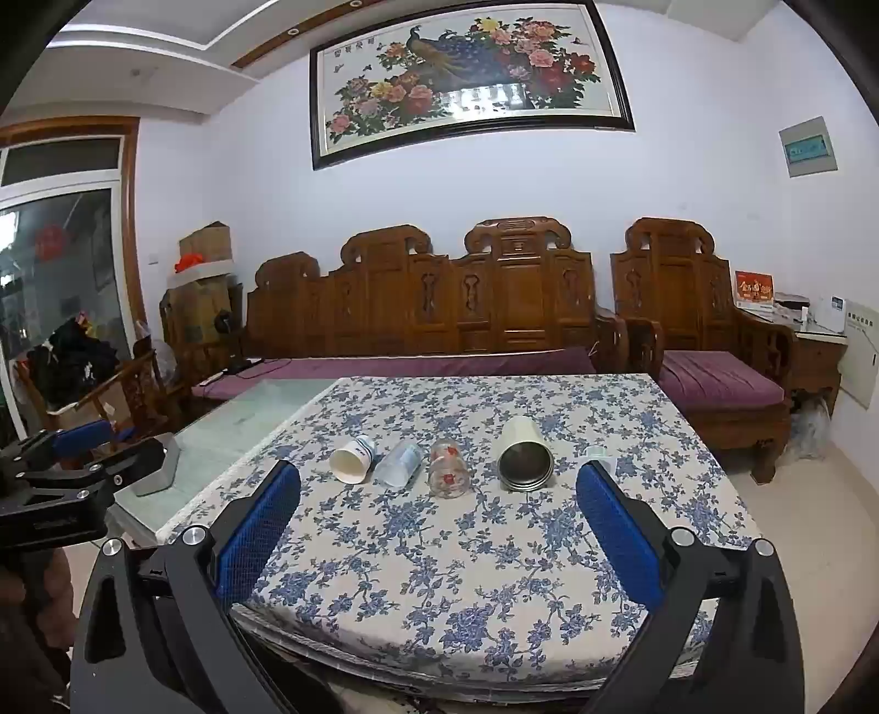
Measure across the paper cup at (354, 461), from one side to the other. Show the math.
Actual span ≈ 6.9 cm
Opposite edges: (344, 444), (365, 478)
Span in pixels = √((365 - 344)² + (478 - 444)²) = 40 px
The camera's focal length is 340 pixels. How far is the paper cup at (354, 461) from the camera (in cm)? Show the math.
Depth = focal length · actual span / span in pixels = 340 · 6.9 / 40 = 58.6 cm
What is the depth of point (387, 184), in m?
1.627
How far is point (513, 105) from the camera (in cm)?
131.0
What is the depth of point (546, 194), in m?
1.437
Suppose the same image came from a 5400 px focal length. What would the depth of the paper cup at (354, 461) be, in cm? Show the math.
Depth = focal length · actual span / span in pixels = 5400 · 6.9 / 40 = 931.5 cm
